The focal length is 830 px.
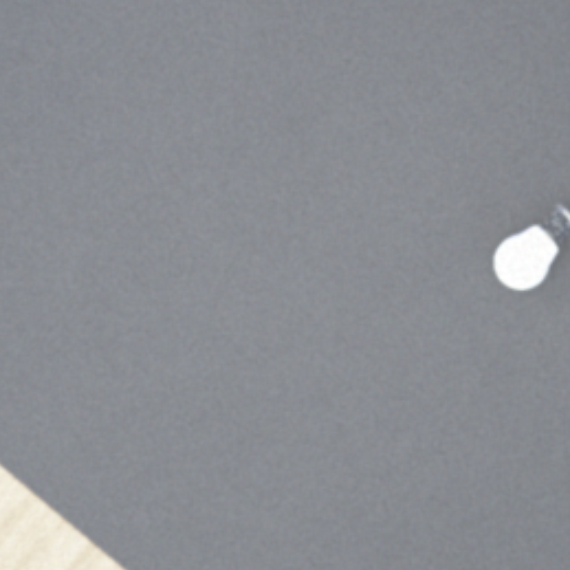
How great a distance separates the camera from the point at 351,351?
1.328ft

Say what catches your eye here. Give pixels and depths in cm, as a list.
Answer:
- bulb [533,249]: 35.6 cm

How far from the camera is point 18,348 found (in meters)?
0.448

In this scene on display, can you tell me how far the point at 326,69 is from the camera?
38.6 cm

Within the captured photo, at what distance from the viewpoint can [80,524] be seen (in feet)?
1.504

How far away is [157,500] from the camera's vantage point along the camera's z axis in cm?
44.5

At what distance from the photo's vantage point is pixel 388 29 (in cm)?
37.7
